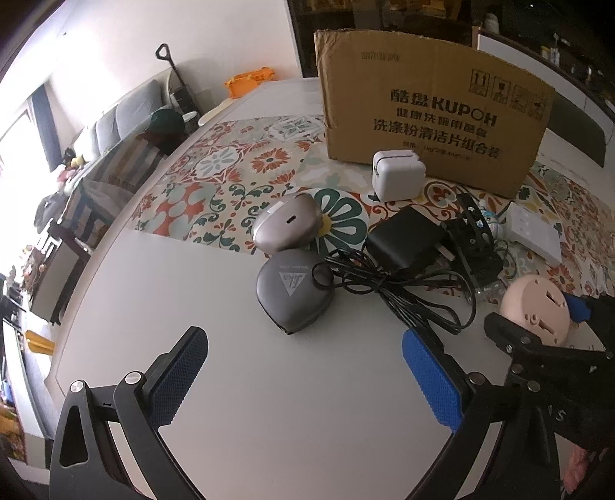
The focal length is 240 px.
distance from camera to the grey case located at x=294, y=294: 14.7 centimetres
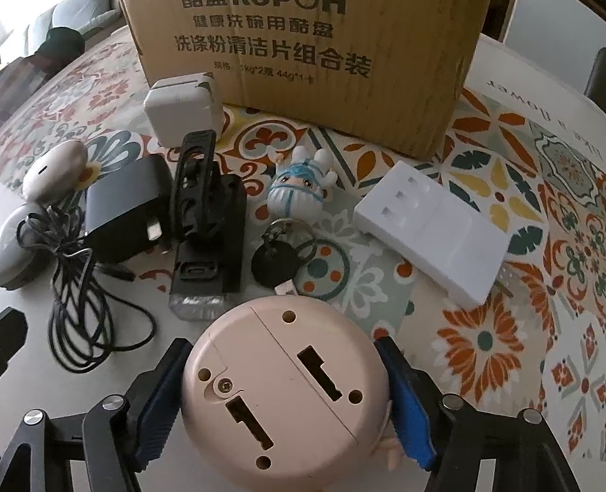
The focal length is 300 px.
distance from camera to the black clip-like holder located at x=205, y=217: 10.7 centimetres
